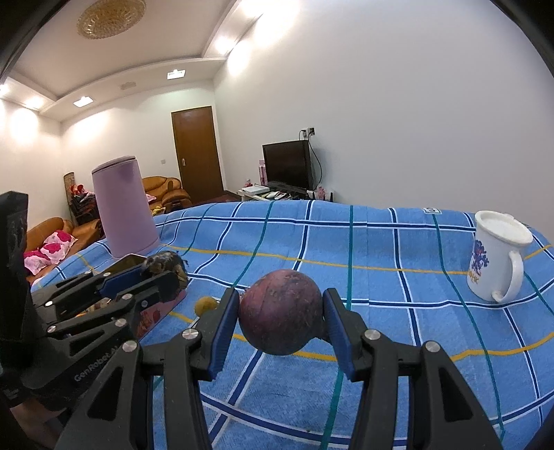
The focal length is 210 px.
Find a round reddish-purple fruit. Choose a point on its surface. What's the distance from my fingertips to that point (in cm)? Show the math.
Where the fingertips would meet: pixel (281, 297), depth ≈ 12.9 cm
Round reddish-purple fruit: pixel (281, 308), depth ≈ 10.0 cm
Forward = object depth − fingertip depth = 10.0 − 12.9 = -2.9 cm
Right of the fingertips ≈ 0.0 cm
Down from the fingertips ≈ -0.2 cm
Distance = √(forward² + right² + down²) = √((-2.9)² + 0.0² + (-0.2)²) = 2.9 cm
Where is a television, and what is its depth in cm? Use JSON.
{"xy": [287, 160], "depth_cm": 192.8}
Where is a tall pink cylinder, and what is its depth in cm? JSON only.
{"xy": [127, 221], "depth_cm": 38.0}
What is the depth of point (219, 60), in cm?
271.6
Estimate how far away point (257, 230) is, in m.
0.394
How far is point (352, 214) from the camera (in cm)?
34.9
